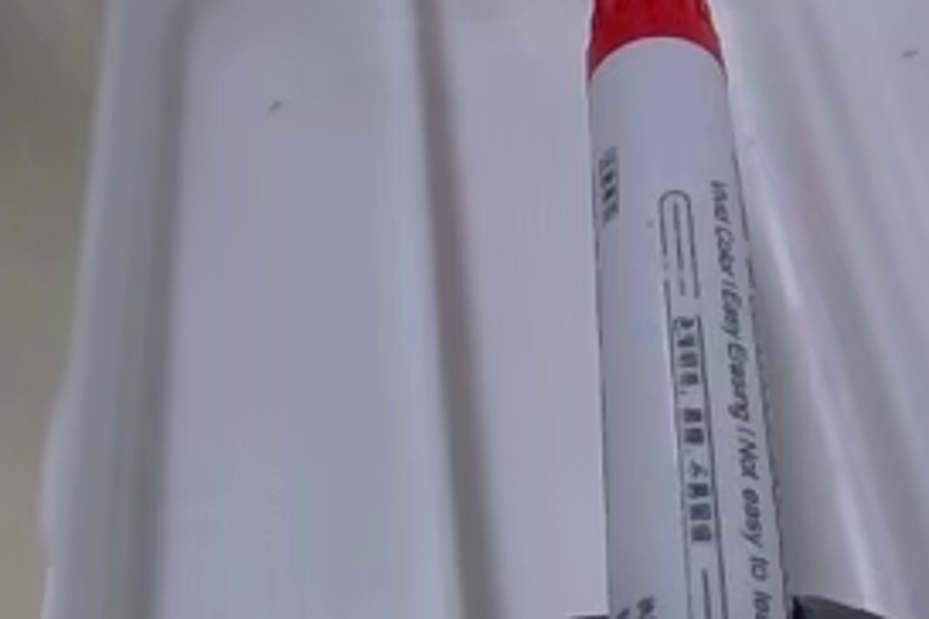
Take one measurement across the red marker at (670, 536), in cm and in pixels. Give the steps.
Physical size ≈ 1.2 cm
Edges: (607, 541), (777, 530)
Apparent size = sqrt((777 - 607)^2 + (541 - 530)^2) = 170 px
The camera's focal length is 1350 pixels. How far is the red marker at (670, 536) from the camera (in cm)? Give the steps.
Distance = focal length * physical size / apparent size = 1350 * 1.2 / 170 = 9.5 cm
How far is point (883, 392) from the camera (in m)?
0.148
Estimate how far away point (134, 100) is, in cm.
17.6
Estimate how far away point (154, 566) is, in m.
0.144
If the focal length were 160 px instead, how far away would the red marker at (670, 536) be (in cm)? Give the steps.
Distance = focal length * physical size / apparent size = 160 * 1.2 / 170 = 1.1 cm
